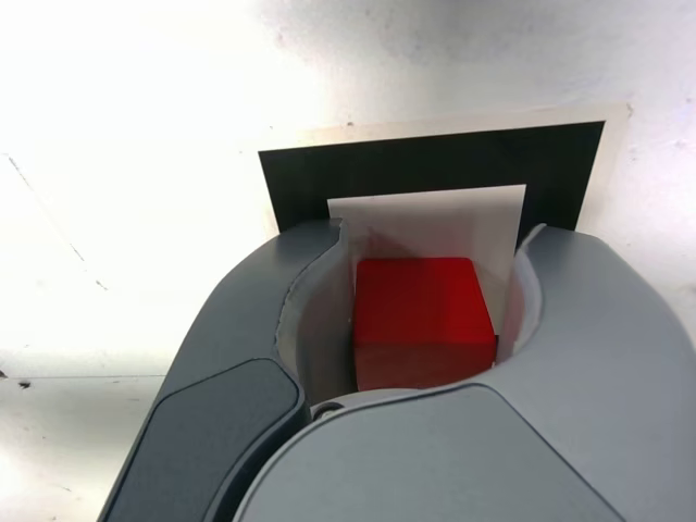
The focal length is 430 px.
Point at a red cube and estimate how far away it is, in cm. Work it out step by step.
Position in the image: (424, 334)
Endpoints: (354, 325), (490, 320)
Size in pixels = √((490 − 354)² + (325 − 320)²) = 136 px
Real size ≈ 3.9 cm
Distance = focal length × real size ÷ size in pixels = 430 × 3.9 ÷ 136 = 12.3 cm
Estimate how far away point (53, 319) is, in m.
0.181
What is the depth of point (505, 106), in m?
0.113
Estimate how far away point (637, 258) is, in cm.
14.3
